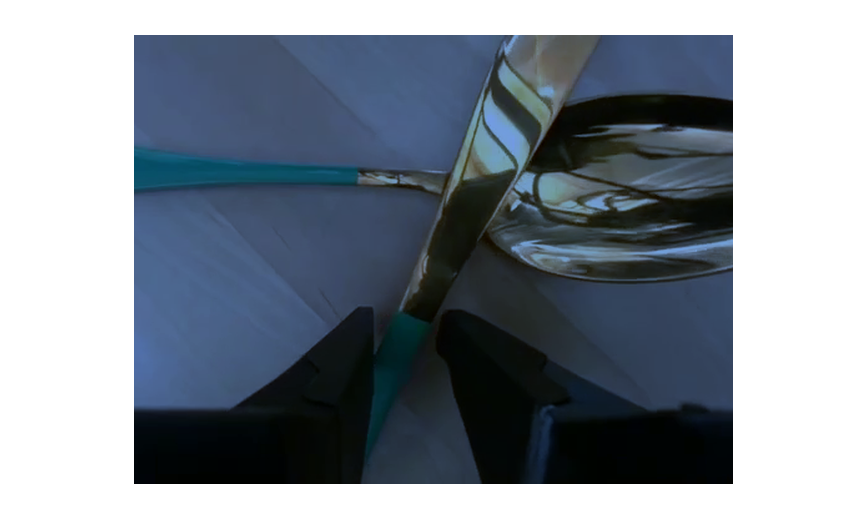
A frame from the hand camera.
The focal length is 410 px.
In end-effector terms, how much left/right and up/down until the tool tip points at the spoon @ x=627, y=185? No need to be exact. Correction is 45 millimetres right and 39 millimetres up.
